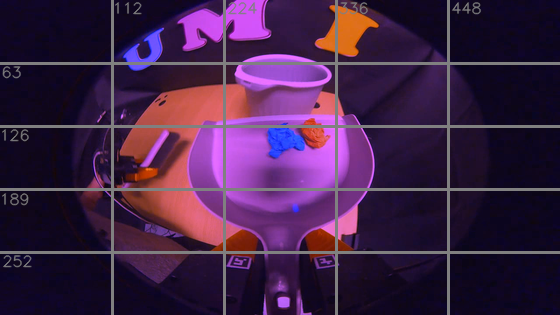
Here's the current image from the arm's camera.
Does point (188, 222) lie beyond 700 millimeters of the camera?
No

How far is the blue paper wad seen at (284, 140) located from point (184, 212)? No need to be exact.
397 millimeters

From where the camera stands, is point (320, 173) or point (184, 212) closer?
Point (320, 173)

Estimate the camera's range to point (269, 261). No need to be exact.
79 millimeters

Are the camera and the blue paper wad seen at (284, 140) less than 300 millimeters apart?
Yes

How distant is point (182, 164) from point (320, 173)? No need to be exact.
437 millimeters

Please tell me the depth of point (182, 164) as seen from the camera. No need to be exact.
385 millimeters

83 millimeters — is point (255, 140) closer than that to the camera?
No

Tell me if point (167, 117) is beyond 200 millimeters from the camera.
Yes

